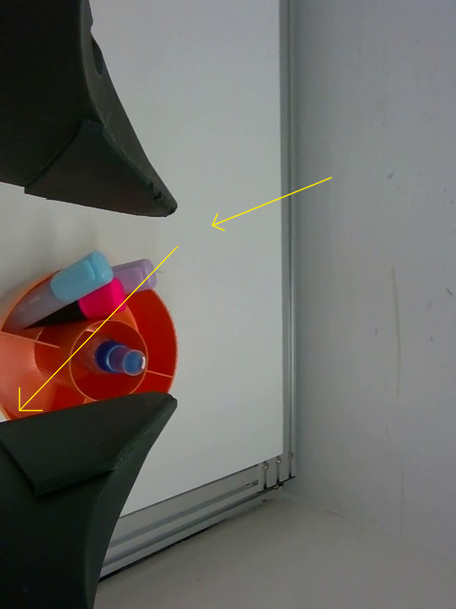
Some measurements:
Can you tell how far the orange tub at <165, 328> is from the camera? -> Around 13.5 in
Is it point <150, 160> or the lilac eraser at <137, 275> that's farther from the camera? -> Point <150, 160>
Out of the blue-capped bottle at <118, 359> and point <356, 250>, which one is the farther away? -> Point <356, 250>
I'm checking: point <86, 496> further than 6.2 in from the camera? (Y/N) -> N
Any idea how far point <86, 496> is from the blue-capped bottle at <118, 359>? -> Around 7.4 in
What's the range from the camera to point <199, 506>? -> Around 19.5 in
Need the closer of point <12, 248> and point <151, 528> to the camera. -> Point <12, 248>
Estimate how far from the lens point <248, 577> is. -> Around 17.7 in
